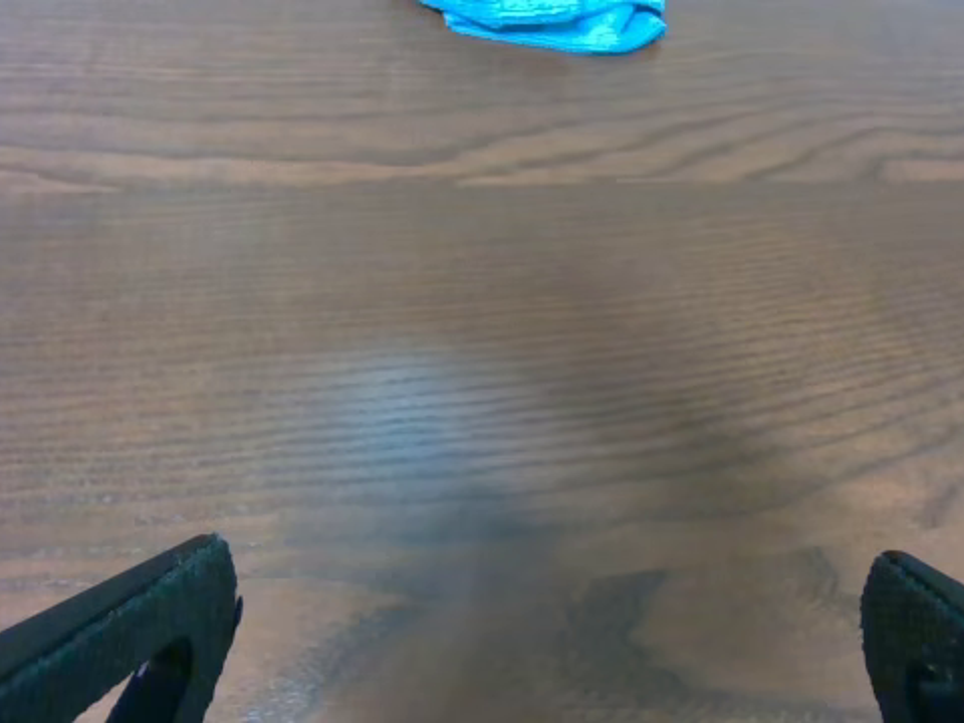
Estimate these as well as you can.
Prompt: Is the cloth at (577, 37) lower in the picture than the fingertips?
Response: no

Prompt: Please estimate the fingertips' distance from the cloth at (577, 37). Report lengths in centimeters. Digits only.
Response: 34.4

